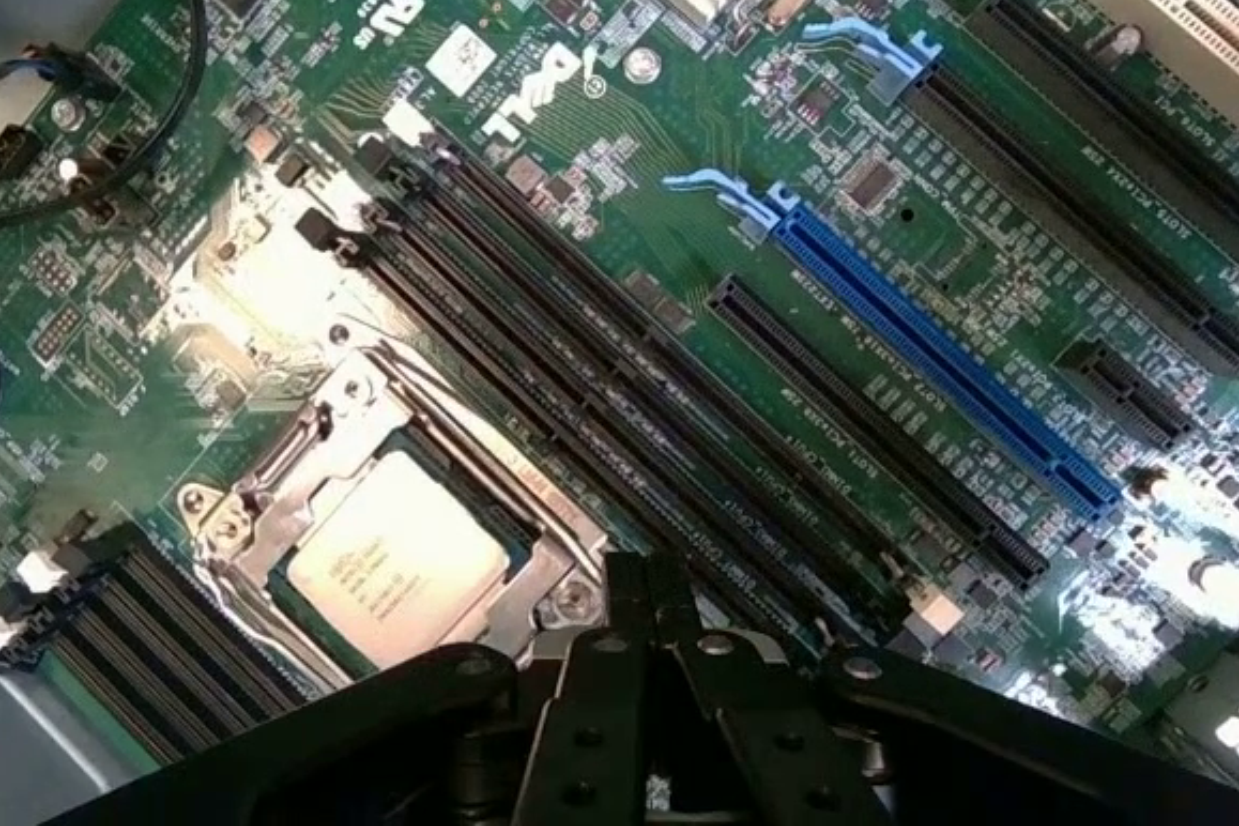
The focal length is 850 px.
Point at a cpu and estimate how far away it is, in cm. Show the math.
Position in the image: (392, 553)
Opposite edges: (335, 628), (461, 503)
Size in the image = √((461 - 335)² + (628 - 503)²) = 177 px
Real size ≈ 4.1 cm
Distance = focal length · real size / size in the image = 850 · 4.1 / 177 = 19.7 cm
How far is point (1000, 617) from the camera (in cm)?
18.1
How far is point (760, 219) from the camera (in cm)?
16.8
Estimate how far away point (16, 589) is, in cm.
19.0
